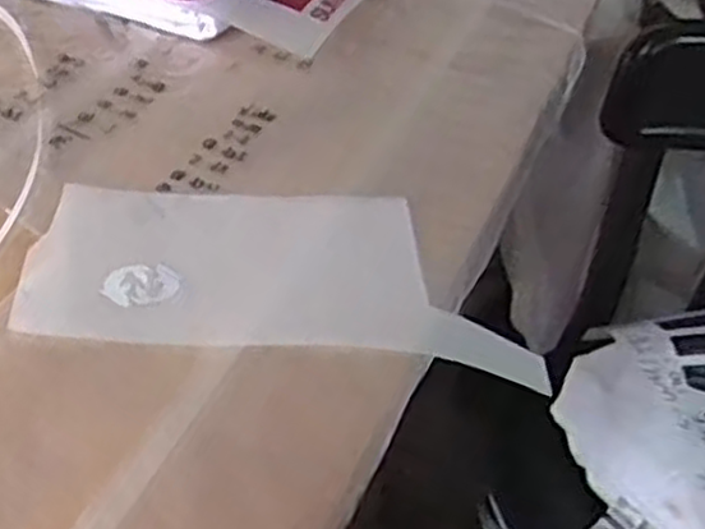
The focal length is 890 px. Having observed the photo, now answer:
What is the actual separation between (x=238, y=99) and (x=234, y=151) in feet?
0.20

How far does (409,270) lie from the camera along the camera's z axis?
493mm

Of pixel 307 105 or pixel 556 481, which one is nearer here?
pixel 307 105

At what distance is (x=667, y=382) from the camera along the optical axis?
887mm

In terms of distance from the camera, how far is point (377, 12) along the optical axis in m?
0.71

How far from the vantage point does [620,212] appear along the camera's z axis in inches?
38.78

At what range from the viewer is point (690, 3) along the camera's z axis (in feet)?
3.17

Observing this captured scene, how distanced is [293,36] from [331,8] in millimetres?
52

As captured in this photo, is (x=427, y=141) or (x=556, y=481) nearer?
(x=427, y=141)

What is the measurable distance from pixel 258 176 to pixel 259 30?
0.15 meters

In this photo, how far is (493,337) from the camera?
0.48 meters

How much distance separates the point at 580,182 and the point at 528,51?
282 millimetres

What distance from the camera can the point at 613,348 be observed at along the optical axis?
3.013 feet

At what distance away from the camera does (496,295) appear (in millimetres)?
1080

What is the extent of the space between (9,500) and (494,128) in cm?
39.7

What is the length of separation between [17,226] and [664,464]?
595mm

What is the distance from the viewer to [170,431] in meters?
0.39

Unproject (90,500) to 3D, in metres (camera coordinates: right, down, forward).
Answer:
(-0.111, 0.100, 0.361)

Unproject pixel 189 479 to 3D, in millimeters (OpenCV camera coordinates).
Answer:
(-71, 93, 377)

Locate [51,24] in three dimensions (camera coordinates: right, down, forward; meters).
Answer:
(-0.236, -0.189, 0.661)
